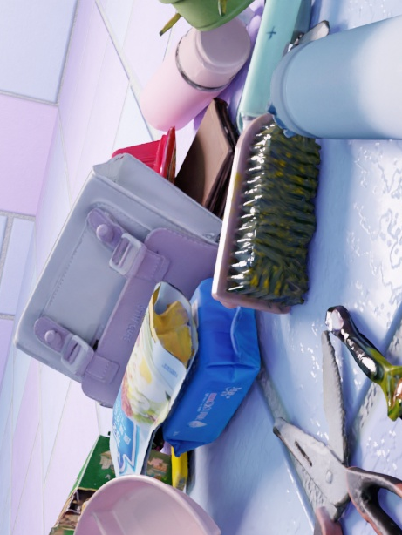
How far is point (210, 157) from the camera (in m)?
0.764
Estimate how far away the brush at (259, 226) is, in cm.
57.8
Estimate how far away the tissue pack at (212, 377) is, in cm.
65.8
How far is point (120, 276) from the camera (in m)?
0.684
